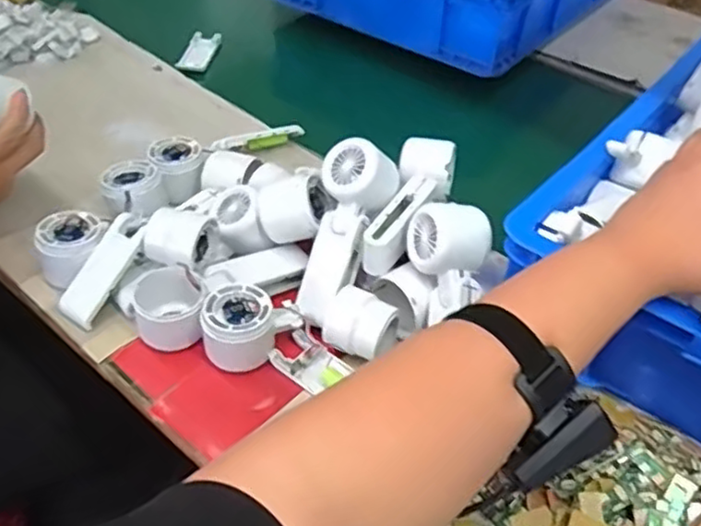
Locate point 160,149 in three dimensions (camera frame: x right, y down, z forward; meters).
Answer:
(-0.199, -0.119, 0.707)

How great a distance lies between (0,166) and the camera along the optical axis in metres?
0.625

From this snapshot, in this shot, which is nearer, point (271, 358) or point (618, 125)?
point (271, 358)

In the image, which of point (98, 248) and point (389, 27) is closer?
point (98, 248)

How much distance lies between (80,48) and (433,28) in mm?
498

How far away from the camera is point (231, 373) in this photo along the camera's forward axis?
556 millimetres

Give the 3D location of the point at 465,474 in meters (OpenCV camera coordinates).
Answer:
(0.062, 0.114, 0.364)

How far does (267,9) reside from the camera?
1.799m

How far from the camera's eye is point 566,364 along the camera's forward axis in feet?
1.294

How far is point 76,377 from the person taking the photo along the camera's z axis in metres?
0.843

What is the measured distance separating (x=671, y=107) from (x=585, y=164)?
6.99 inches

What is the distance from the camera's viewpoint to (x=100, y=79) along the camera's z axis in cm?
92.6

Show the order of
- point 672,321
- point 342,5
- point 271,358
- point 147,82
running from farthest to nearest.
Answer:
point 342,5 > point 147,82 > point 271,358 > point 672,321

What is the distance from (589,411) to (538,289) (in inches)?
3.16

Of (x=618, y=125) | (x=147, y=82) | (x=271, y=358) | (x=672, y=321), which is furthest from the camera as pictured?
(x=147, y=82)

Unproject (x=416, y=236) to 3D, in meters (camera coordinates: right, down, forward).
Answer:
(0.055, -0.022, 0.558)

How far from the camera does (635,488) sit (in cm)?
46.2

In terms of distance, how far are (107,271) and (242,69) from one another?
1465 mm

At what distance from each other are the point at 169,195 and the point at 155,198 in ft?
0.045

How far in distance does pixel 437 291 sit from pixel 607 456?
0.174m

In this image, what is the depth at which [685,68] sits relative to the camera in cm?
69.9

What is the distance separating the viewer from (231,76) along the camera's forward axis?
193.8 centimetres

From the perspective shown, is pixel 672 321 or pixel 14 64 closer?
pixel 672 321
